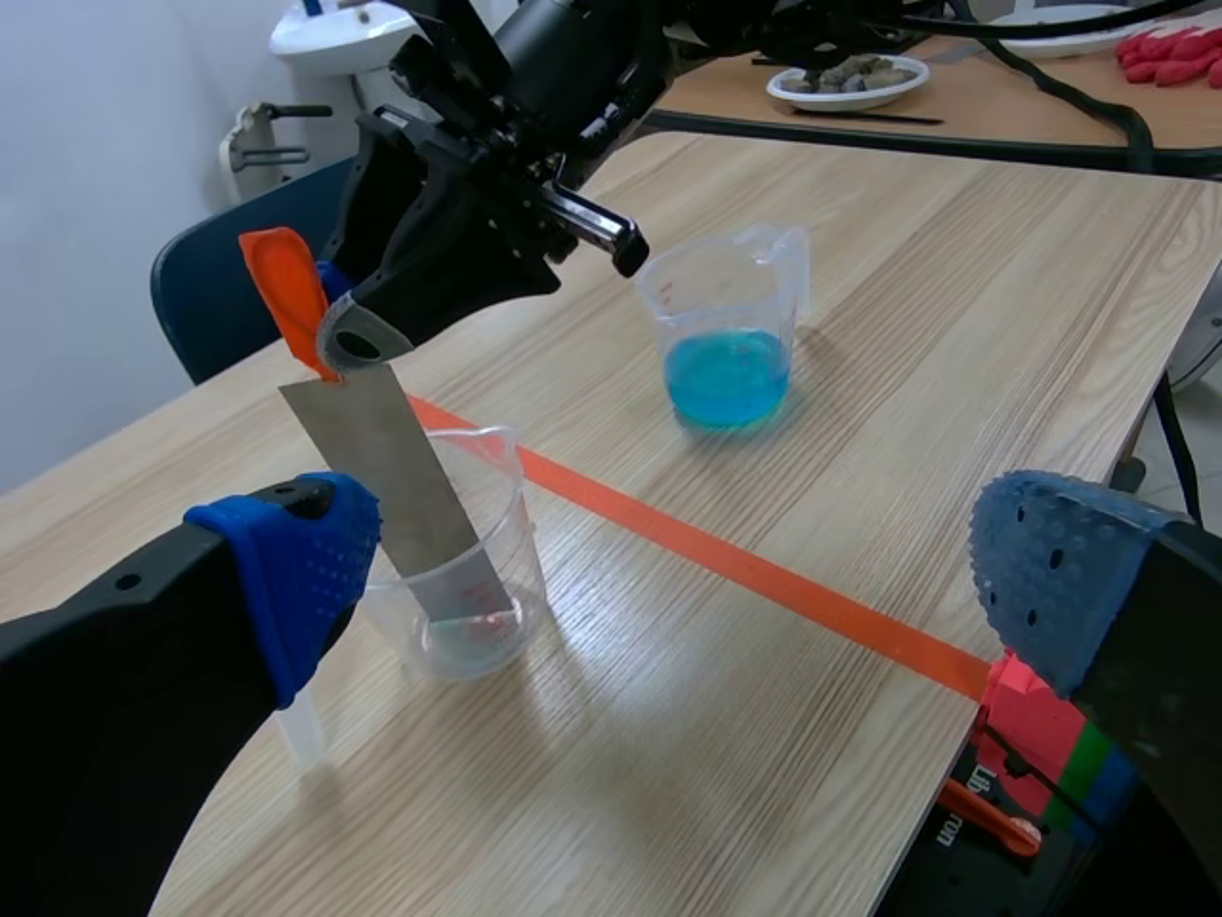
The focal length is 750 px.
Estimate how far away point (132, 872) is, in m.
0.07
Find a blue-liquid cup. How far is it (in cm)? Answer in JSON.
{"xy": [728, 277], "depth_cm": 46.5}
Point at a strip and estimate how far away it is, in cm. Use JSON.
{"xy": [951, 667], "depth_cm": 31.1}
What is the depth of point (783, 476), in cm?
41.4
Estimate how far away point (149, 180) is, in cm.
171.7
